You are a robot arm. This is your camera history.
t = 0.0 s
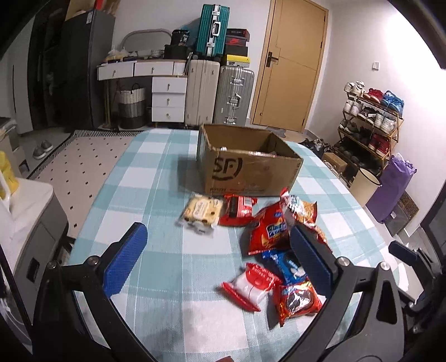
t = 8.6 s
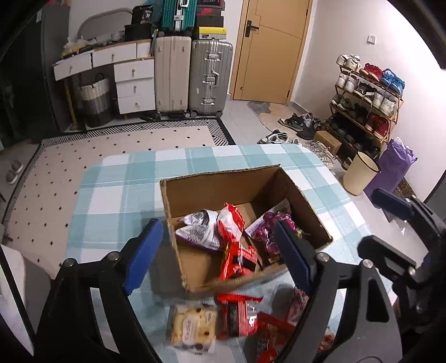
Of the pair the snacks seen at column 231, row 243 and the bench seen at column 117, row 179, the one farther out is the bench.
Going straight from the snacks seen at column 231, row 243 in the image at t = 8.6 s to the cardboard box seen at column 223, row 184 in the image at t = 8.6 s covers 11 centimeters.
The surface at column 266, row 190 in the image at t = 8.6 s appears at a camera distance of 37 centimeters.
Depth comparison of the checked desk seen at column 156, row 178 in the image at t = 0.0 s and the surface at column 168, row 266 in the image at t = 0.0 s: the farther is the checked desk seen at column 156, row 178 in the image at t = 0.0 s.
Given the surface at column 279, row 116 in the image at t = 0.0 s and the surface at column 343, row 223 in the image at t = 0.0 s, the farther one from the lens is the surface at column 279, row 116 in the image at t = 0.0 s.
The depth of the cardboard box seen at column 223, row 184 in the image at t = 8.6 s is 32 centimeters.
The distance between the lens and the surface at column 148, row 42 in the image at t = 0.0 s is 162 centimeters.
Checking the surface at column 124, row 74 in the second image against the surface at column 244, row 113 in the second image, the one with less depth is the surface at column 124, row 74 in the second image.
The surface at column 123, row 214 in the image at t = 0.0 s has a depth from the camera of 32 centimeters.
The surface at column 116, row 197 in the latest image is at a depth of 37 centimeters.
